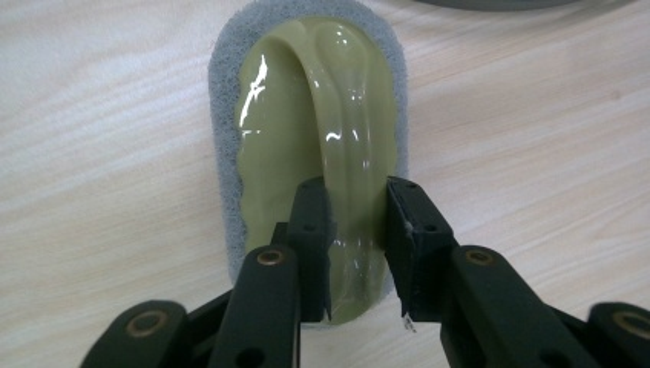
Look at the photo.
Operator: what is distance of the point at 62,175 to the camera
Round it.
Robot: 0.14 m.
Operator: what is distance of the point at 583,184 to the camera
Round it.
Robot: 0.19 m.
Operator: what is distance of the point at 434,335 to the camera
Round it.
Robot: 0.20 m.
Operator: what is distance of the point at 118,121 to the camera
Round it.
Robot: 0.14 m.
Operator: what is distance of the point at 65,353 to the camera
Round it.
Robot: 0.16 m.
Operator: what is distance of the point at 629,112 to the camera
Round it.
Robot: 0.19 m.
